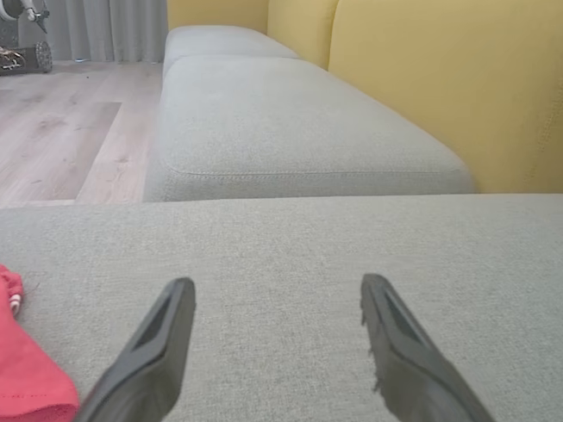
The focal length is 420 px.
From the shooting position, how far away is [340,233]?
0.405 meters

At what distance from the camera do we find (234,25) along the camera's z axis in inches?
109.84

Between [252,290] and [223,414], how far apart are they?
0.108 meters

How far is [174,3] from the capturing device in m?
2.771

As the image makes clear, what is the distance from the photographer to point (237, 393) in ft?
0.758

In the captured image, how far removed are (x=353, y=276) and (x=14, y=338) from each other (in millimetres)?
237

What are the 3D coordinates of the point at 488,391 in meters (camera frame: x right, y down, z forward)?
(0.125, 0.109, 0.243)

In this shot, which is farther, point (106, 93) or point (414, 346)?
point (106, 93)

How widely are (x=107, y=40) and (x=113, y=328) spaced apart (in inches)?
146.40

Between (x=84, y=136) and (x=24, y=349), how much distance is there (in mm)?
1771

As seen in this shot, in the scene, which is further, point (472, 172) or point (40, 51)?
point (40, 51)

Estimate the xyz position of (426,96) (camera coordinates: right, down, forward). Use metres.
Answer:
(0.330, -0.258, 0.987)

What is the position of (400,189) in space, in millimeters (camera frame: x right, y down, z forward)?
(199, -34, 713)

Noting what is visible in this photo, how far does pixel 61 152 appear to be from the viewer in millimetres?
1624

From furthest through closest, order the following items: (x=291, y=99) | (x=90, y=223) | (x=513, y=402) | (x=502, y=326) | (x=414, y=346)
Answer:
(x=291, y=99), (x=90, y=223), (x=502, y=326), (x=513, y=402), (x=414, y=346)

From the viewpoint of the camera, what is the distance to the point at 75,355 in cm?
24.9

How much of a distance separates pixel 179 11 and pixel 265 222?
9.055 ft

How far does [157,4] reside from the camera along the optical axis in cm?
343.8

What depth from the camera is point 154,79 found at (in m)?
2.943

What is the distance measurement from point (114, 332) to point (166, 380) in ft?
0.707

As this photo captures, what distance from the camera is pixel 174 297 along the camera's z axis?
3.65 inches

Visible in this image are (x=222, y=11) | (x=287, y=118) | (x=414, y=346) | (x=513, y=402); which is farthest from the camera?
(x=222, y=11)

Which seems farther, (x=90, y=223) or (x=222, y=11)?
(x=222, y=11)
